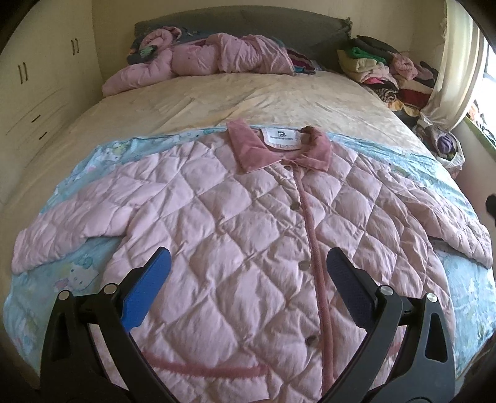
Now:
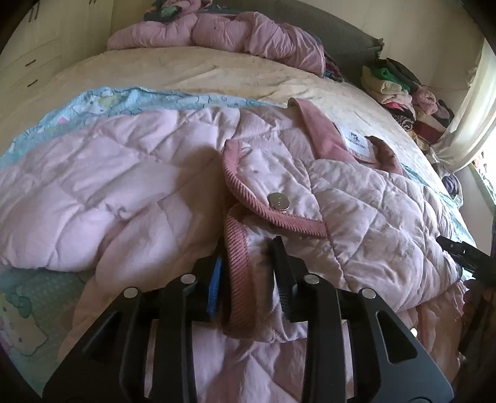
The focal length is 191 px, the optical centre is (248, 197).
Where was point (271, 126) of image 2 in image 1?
[209, 148]
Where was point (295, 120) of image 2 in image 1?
[226, 138]
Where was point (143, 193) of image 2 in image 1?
[144, 197]
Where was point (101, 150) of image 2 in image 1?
[123, 183]
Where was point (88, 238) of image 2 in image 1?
[123, 217]
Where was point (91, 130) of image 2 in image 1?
[115, 174]
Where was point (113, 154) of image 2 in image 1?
[129, 183]
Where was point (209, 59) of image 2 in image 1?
[188, 91]
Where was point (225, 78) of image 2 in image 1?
[198, 109]
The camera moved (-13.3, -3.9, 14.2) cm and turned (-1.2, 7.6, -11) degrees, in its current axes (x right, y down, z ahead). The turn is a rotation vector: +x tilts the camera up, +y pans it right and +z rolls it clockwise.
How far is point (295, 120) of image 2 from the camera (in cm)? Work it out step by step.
In image 1: (226, 138)
Lens distortion: too large to triangulate
Depth by eye ≈ 23.0 cm
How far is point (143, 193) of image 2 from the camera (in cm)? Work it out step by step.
In image 1: (144, 197)
Lens distortion: too large to triangulate
Depth by eye ≈ 11.6 cm
